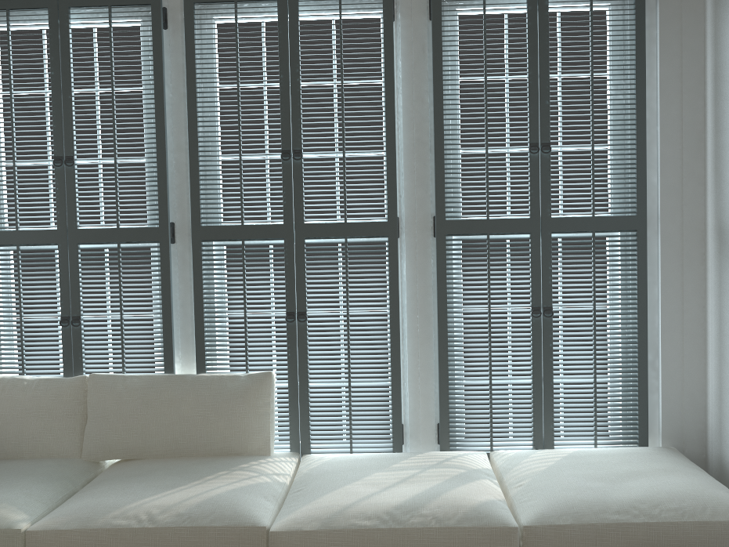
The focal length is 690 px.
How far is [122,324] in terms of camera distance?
294 centimetres

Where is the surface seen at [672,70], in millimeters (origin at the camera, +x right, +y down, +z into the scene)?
(1257, -830, 2816)

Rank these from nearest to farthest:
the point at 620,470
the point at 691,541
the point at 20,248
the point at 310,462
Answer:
1. the point at 691,541
2. the point at 620,470
3. the point at 310,462
4. the point at 20,248

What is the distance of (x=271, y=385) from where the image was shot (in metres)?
2.86

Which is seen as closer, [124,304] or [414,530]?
[414,530]

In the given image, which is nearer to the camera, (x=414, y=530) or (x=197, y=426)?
(x=414, y=530)

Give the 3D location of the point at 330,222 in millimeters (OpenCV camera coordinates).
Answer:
(-143, -210, 2884)

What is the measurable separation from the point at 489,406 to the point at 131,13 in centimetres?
224

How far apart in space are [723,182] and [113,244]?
97.0 inches

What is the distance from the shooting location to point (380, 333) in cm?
290

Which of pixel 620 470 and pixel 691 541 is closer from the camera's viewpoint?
pixel 691 541

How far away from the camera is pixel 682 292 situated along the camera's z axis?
2856mm

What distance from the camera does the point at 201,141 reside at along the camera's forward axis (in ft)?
9.49

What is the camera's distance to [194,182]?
290 cm

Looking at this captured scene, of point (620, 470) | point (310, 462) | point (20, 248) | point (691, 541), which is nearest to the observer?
point (691, 541)

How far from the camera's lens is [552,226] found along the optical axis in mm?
2844

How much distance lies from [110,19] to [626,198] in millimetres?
2247

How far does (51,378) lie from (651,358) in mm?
2515

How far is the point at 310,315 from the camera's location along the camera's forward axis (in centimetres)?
291

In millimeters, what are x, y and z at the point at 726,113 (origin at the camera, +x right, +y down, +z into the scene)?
(1377, -610, 2623)

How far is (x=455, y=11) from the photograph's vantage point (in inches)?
114

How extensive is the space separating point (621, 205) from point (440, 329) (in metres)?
0.92

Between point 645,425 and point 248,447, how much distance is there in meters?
1.63
